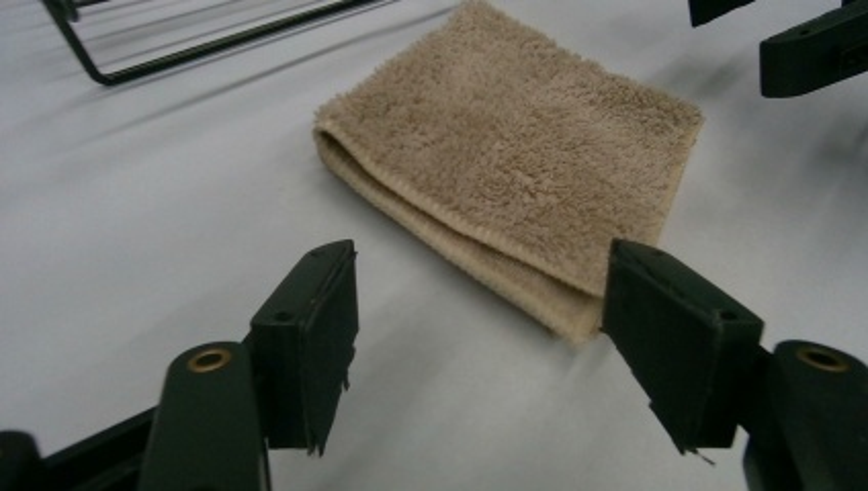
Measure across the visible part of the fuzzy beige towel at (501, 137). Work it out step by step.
Actual size ≈ 12.7 cm
Endpoints: (387, 61), (656, 240)
Size in the image = sqrt((656 - 387)^2 + (240 - 61)^2) = 323 px
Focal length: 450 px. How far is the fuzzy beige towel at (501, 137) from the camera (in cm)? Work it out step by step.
Distance = focal length * actual size / size in the image = 450 * 12.7 / 323 = 17.7 cm
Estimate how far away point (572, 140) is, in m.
0.185
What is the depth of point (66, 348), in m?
0.127
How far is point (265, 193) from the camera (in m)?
0.166
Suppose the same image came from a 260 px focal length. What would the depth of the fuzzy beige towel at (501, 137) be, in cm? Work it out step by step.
Distance = focal length * actual size / size in the image = 260 * 12.7 / 323 = 10.2 cm
